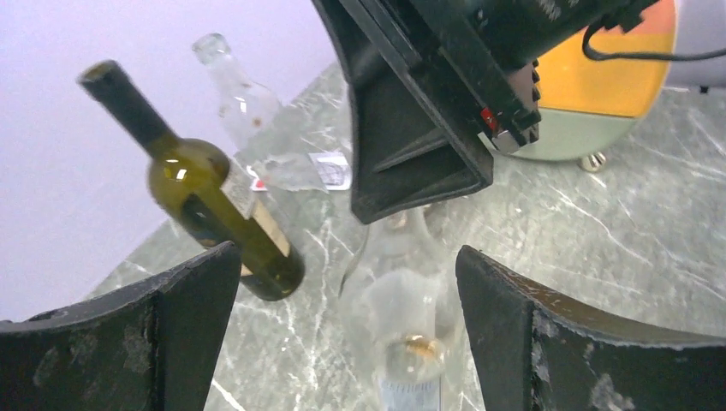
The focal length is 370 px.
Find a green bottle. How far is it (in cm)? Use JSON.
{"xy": [214, 206], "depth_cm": 32.7}
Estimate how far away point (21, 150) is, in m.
0.453
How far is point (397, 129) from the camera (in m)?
0.154
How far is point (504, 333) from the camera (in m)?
0.100
